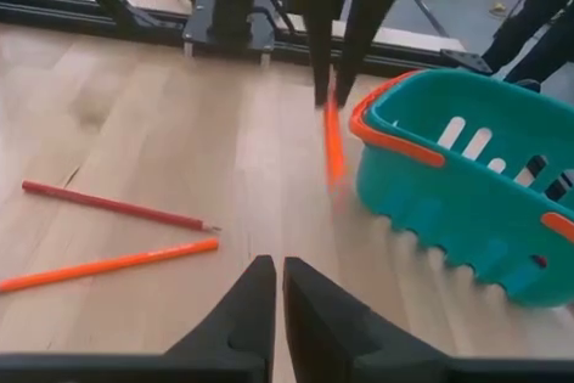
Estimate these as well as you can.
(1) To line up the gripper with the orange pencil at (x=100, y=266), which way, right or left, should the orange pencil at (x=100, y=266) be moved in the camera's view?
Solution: right
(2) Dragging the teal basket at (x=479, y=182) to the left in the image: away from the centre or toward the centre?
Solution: toward the centre
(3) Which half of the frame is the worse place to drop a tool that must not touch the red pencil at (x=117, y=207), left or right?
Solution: left
